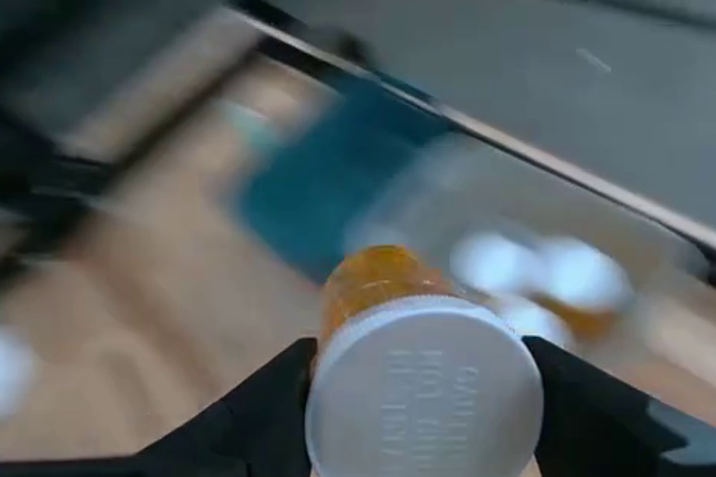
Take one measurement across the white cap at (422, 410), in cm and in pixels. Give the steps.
Real size ≈ 4.2 cm
Opposite edges: (306, 410), (543, 410)
Size in the image = 543 − 306 = 237 px
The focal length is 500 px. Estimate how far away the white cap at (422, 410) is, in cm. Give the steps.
Depth = focal length × real size / size in the image = 500 × 4.2 / 237 = 8.9 cm
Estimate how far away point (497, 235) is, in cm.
43.1
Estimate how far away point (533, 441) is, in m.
0.090
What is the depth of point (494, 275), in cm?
35.8
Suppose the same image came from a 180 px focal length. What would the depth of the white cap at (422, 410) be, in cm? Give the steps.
Depth = focal length × real size / size in the image = 180 × 4.2 / 237 = 3.2 cm
